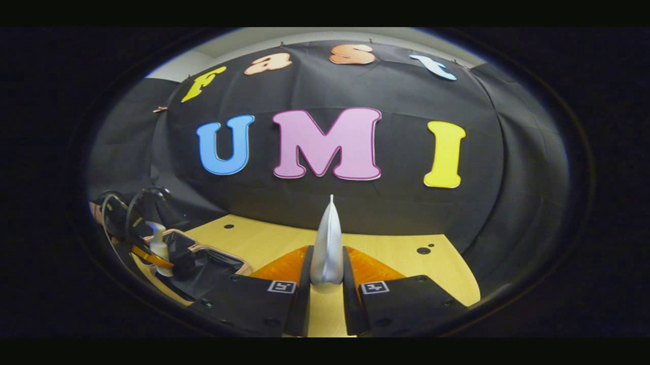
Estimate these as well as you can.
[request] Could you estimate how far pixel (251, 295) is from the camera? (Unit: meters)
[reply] 0.053 meters.
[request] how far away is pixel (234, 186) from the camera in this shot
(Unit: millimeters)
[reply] 647 millimeters.
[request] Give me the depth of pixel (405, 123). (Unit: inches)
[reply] 16.3 inches.
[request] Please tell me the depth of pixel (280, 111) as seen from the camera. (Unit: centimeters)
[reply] 47.4 centimeters.
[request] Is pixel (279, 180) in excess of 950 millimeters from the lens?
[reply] No.
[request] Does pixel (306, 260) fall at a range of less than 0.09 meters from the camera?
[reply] No.
